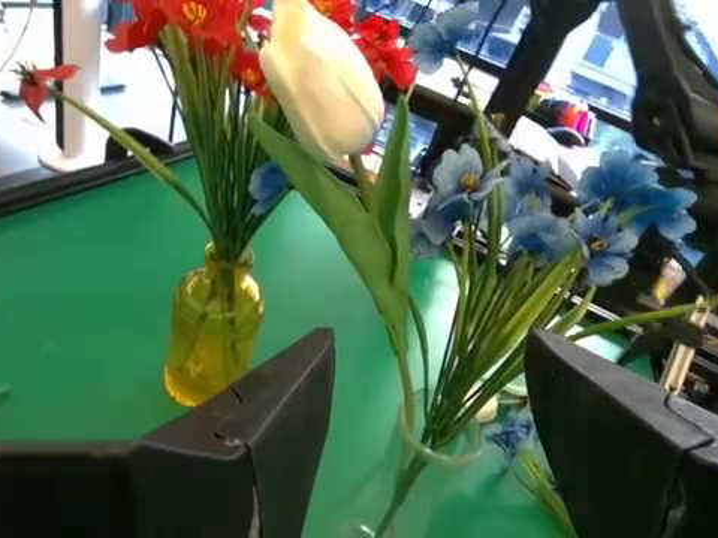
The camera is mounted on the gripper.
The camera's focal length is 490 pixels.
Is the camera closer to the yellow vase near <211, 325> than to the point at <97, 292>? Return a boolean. True
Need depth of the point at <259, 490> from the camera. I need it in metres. Estimated at 0.063 m.
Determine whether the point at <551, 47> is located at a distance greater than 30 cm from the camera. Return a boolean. True
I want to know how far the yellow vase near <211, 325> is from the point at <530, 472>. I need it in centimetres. That's roughly 30.6 cm.
